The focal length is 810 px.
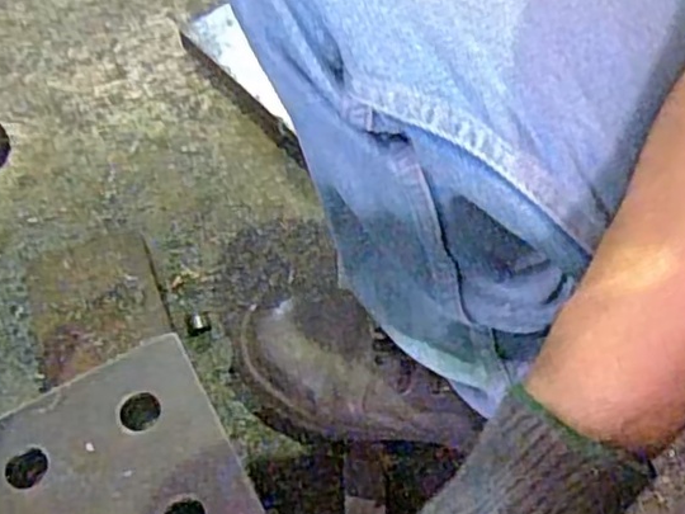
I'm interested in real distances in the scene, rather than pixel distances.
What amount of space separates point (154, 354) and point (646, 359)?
0.347m

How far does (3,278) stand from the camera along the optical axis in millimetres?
692

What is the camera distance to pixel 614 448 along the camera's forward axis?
292mm

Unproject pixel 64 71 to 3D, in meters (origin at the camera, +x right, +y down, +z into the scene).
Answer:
(-0.279, -0.186, 0.810)

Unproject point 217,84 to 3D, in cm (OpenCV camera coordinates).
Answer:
(-12.3, -17.0, 79.3)

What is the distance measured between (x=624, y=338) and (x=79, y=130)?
0.618m

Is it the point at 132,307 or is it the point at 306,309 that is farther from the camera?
the point at 132,307

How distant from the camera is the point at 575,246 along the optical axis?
338 mm

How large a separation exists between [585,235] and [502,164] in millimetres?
49

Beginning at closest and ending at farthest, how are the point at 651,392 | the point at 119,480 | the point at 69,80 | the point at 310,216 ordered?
the point at 651,392 → the point at 119,480 → the point at 310,216 → the point at 69,80

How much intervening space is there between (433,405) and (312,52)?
0.959 feet

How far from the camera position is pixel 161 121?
0.779 meters

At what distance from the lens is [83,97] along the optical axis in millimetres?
795

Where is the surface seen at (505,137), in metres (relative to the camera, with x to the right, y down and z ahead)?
(0.064, -0.047, 0.316)

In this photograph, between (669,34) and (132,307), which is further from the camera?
(132,307)

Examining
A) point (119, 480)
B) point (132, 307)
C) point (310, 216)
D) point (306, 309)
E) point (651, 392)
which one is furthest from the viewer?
point (310, 216)

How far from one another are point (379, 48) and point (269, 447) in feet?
1.289

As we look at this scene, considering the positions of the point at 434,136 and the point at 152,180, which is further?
the point at 152,180

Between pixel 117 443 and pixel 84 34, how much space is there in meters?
0.485

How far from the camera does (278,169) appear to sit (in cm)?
74.6

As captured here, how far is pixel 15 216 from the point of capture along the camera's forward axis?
72.2cm

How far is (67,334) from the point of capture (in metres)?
0.620

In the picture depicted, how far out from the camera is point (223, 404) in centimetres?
63.0
